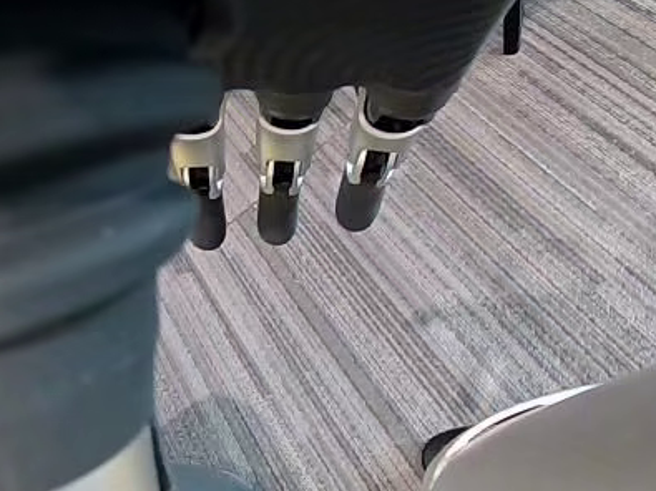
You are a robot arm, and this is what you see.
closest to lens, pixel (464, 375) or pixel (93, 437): pixel (93, 437)
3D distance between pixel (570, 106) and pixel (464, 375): 336 mm
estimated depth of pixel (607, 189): 600 mm
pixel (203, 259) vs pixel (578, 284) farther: pixel (203, 259)
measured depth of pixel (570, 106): 646 mm
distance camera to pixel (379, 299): 632 mm
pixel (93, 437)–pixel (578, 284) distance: 592 mm
